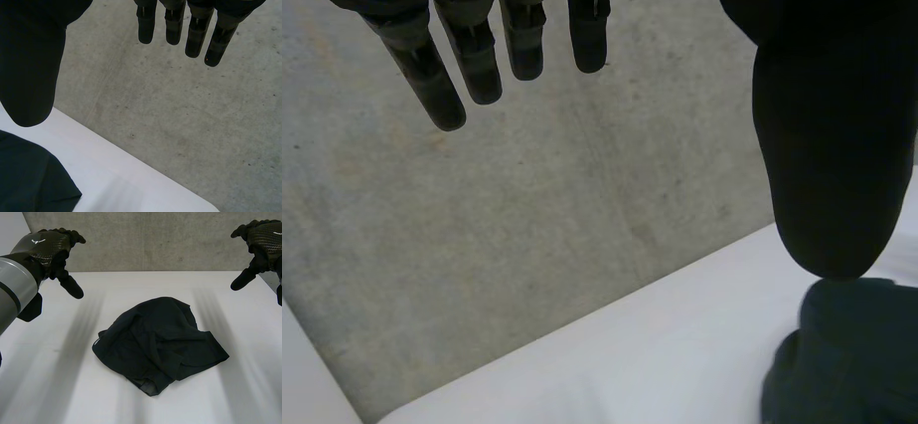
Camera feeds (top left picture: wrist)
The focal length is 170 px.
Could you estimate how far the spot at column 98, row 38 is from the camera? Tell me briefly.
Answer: The distance from the camera to the spot at column 98, row 38 is 71.7 centimeters.
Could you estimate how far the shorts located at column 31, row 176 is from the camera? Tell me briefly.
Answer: The distance from the camera to the shorts located at column 31, row 176 is 31.1 centimeters.
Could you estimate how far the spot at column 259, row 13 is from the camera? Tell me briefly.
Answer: The distance from the camera to the spot at column 259, row 13 is 57.7 centimeters.
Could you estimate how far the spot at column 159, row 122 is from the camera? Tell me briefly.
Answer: The distance from the camera to the spot at column 159, row 122 is 69.7 centimeters.
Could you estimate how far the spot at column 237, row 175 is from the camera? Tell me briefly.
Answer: The distance from the camera to the spot at column 237, row 175 is 65.1 centimeters.
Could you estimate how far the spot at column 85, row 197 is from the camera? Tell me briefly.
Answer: The distance from the camera to the spot at column 85, row 197 is 42.0 centimeters.
